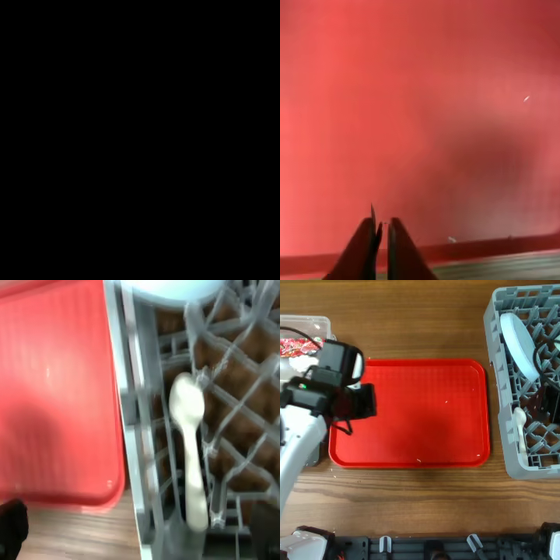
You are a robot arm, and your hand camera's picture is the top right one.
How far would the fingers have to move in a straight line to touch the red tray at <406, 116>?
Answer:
165 mm.
